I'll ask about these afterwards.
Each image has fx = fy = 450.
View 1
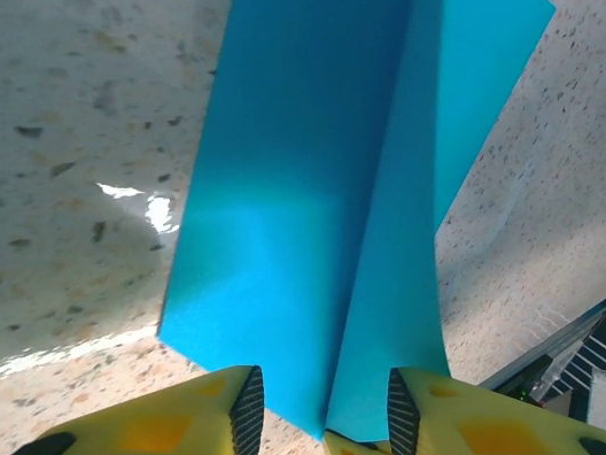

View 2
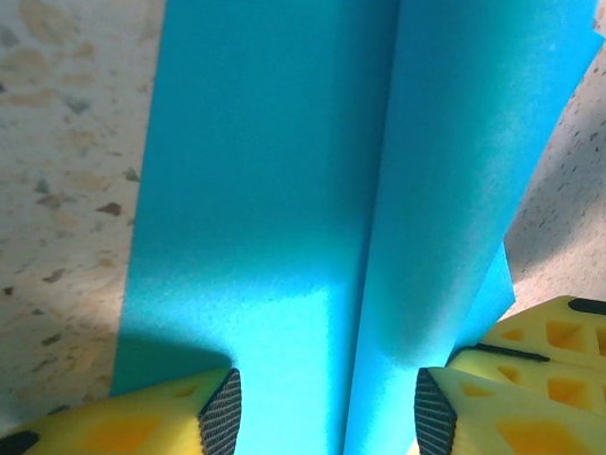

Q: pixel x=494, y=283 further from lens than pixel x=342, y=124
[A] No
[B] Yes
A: [B] Yes
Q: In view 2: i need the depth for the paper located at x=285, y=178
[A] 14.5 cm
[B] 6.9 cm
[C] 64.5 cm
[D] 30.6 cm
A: [B] 6.9 cm
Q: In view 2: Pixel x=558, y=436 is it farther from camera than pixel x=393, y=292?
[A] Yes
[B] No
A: [B] No
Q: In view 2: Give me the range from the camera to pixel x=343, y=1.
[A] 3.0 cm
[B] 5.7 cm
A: [B] 5.7 cm
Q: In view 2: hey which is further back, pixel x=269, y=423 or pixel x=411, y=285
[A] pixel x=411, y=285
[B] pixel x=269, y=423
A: [B] pixel x=269, y=423
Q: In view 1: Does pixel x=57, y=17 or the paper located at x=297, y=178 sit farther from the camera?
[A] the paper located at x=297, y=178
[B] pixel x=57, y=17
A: [A] the paper located at x=297, y=178
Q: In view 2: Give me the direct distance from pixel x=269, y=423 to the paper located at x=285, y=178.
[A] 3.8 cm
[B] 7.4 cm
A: [B] 7.4 cm
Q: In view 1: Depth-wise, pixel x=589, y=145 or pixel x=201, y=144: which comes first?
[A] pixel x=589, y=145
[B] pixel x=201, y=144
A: [B] pixel x=201, y=144
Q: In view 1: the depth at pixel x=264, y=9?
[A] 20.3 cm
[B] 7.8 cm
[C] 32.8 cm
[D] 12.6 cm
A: [B] 7.8 cm
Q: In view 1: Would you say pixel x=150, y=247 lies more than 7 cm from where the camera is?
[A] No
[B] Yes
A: [B] Yes
